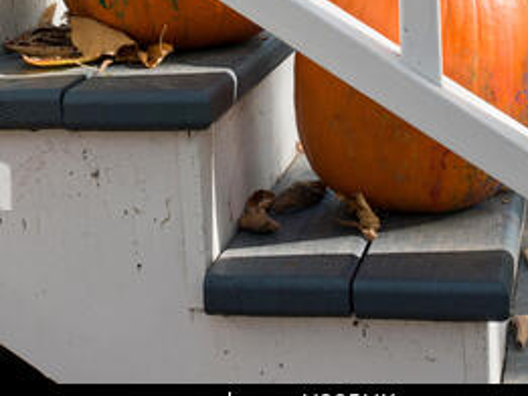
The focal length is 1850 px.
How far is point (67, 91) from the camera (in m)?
1.70
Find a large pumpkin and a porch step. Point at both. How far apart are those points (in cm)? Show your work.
Large pumpkin: pixel (466, 61), depth: about 178.8 cm
Porch step: pixel (371, 271), depth: about 165.3 cm
Difference in the image plane: about 20.4 cm
Depth difference = 178.8 - 165.3 = 13.5 cm
Straight-line distance = sqrt(difference in the image plane^2 + depth difference^2) = sqrt(20.4^2 + 13.5^2) = 24.5 cm
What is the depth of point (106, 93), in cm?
168.7
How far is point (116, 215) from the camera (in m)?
1.69
